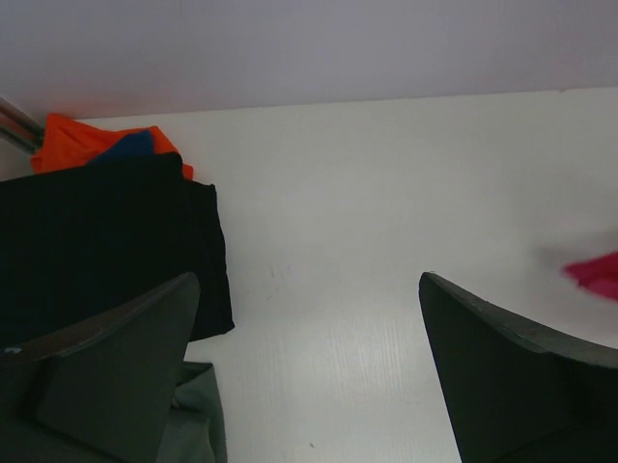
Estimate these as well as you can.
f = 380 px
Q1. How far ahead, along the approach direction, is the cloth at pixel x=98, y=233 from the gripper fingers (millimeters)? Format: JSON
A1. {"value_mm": 171}

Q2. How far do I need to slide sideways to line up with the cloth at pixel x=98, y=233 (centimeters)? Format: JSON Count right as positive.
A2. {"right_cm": -22.2}

